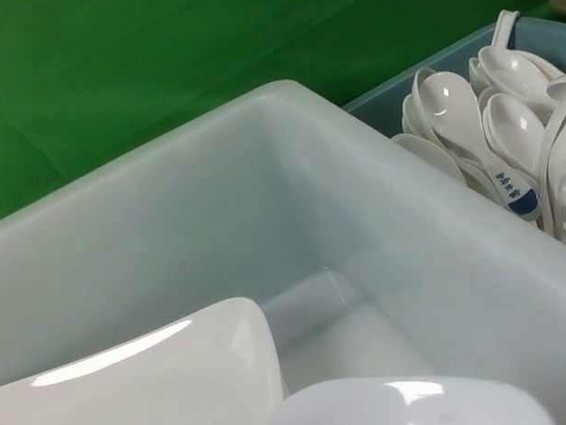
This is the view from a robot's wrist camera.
Operator: Is the surface at [15, 6] less than 100 centimeters away from where the picture was taken?
Robot: Yes.
Operator: What is the depth value of the surface at [408, 146]? Report lengths in cm.
Robot: Around 55.6 centimeters.
Operator: In this picture, how far from the camera is the surface at [222, 123]? Report lengths in cm.
Robot: Around 58.1 centimeters.
Operator: What is the true 3D distance from the surface at [290, 35] to the surface at [168, 185]? Report lengths in cm.
Robot: Around 15.2 centimeters.
Operator: Please determine how far apart the surface at [15, 6] and the surface at [222, 123] are. Report lengths in cm.
Robot: Around 14.5 centimeters.
